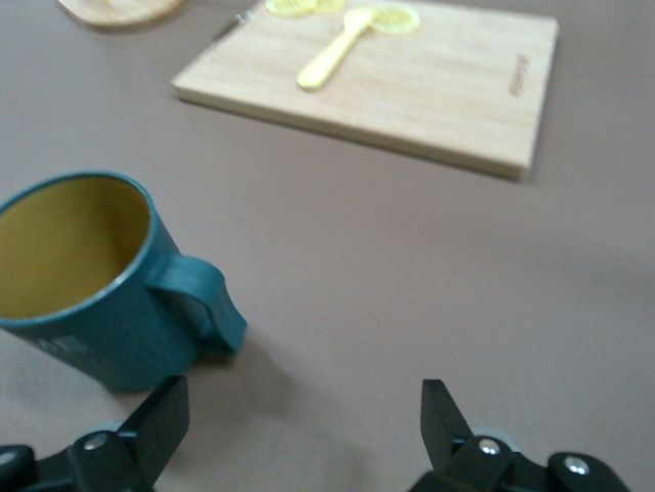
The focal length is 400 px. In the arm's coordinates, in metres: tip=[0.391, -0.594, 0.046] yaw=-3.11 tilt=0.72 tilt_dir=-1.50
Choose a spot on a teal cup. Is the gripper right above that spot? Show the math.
Teal cup: pixel (62, 261)
Spot straight below the gripper: (316, 429)
Gap right in the image ≈ -0.133 m
Gap up in the image ≈ 0.075 m
Image right, in the arm's axes = (cos(yaw), sin(yaw)) = (cos(-3.11), sin(-3.11)) = (-1.000, -0.032)
Image up, in the arm's axes = (-sin(yaw), cos(yaw)) = (0.032, -1.000)
Move = gap right × image right + gap up × image up = -0.133 × (-1.000, -0.032) + 0.075 × (0.032, -1.000) = (0.135, -0.071) m
Target = tip + move = (0.391, -0.594) + (0.135, -0.071) = (0.526, -0.665) m
Length of the move = √(0.135² + (-0.071)²) = 0.153 m
Lined up (within 0.02 m)? 0.153 ≥ 0.02, so no
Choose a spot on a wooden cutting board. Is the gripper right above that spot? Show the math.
Wooden cutting board: pixel (451, 92)
Spot straight below the gripper: (316, 429)
Gap right in the image ≈ 0.121 m
Gap up in the image ≈ 0.273 m
Image right, in the arm's axes = (cos(yaw), sin(yaw)) = (cos(-3.11), sin(-3.11)) = (-1.000, -0.032)
Image up, in the arm's axes = (-sin(yaw), cos(yaw)) = (0.032, -1.000)
Move = gap right × image right + gap up × image up = 0.121 × (-1.000, -0.032) + 0.273 × (0.032, -1.000) = (-0.112, -0.277) m
Target = tip + move = (0.391, -0.594) + (-0.112, -0.277) = (0.279, -0.871) m
Length of the move = √((-0.112)² + (-0.277)²) = 0.299 m
Lined up (within 0.02 m)? 0.299 ≥ 0.02, so no
